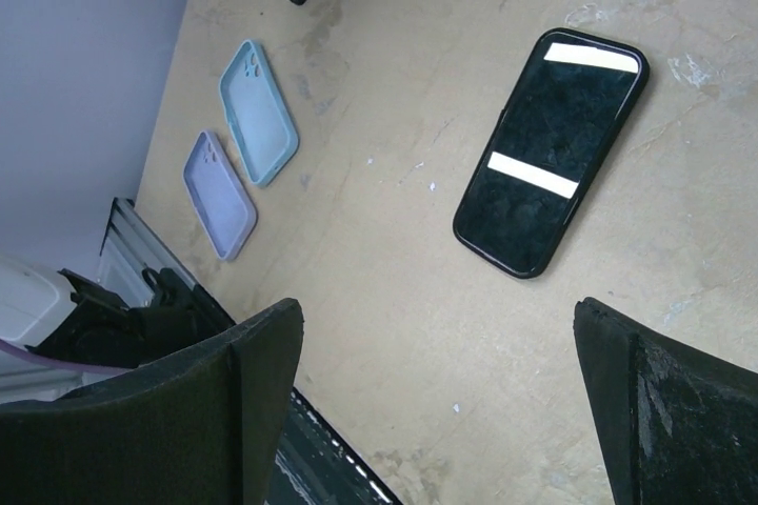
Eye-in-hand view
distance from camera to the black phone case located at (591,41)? 27.2 cm.
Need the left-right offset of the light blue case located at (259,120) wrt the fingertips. Left: 19.0 cm.
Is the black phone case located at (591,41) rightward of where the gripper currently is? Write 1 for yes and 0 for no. 1
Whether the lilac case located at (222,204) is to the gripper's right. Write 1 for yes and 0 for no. 0
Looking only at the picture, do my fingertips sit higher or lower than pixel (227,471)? Higher.
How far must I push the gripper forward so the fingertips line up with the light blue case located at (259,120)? 32.8 cm.
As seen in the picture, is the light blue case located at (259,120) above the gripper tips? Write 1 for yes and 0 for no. 1.
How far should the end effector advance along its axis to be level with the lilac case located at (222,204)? 28.6 cm.
